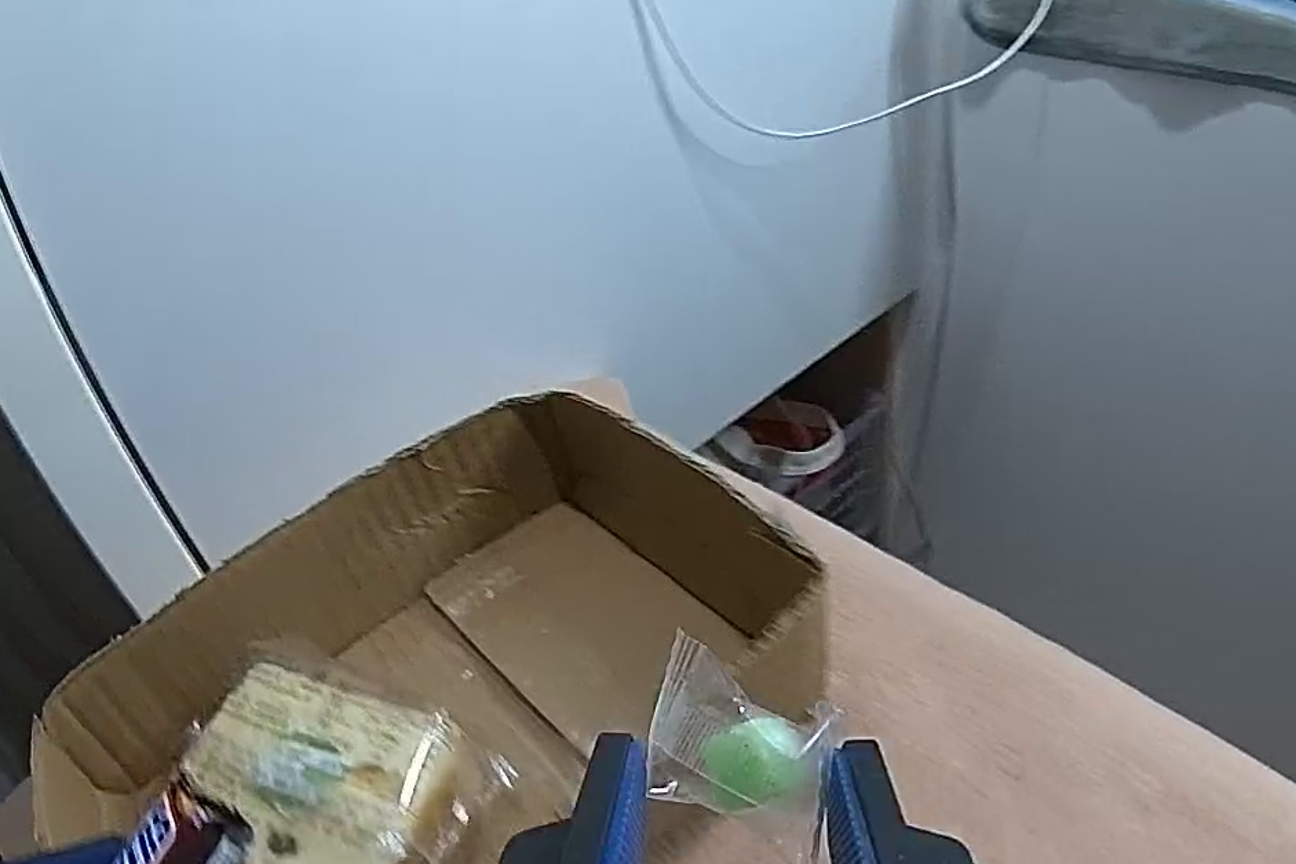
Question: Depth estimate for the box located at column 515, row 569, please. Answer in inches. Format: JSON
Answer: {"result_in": 13.8}

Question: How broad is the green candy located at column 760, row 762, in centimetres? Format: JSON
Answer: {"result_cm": 1.6}

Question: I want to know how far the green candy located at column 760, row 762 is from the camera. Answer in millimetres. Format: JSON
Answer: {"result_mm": 129}

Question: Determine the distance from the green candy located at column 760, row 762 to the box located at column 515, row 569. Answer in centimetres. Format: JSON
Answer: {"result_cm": 24.1}

